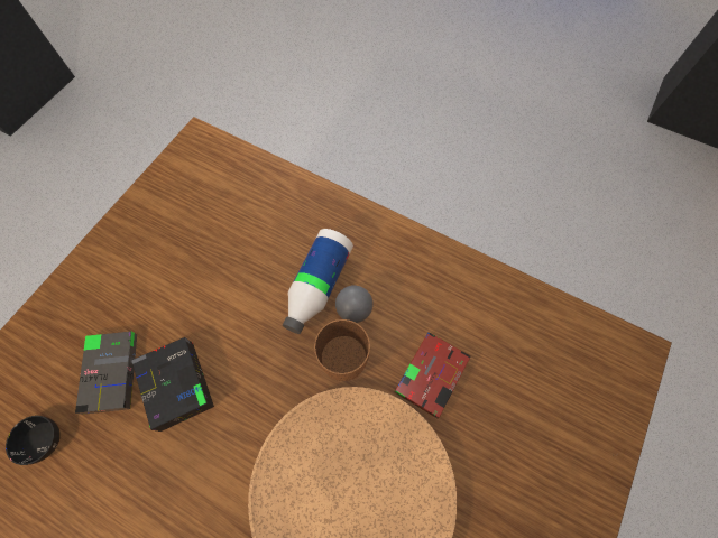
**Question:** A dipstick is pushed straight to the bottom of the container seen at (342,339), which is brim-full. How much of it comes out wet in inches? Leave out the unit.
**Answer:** 2.8

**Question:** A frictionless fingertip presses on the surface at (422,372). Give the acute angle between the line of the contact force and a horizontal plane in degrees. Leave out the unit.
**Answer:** 90

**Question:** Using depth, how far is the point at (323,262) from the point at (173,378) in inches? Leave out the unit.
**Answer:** 10.4

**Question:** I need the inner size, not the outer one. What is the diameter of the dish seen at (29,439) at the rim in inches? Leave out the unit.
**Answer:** 2.3

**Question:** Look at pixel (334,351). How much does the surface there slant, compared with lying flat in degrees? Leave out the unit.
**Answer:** 0

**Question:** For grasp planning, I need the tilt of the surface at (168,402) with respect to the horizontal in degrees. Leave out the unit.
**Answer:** 0

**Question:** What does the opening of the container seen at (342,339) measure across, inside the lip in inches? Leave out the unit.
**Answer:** 2.8

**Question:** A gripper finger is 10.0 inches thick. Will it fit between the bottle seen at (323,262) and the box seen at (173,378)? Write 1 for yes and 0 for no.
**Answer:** 0

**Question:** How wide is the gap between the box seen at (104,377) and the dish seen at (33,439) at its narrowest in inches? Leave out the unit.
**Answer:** 1.1

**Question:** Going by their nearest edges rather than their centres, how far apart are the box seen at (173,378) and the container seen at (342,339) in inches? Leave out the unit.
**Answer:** 6.3

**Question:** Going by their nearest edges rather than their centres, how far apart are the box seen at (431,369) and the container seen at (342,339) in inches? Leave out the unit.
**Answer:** 2.1

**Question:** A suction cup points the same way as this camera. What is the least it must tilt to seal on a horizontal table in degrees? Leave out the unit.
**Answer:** 24

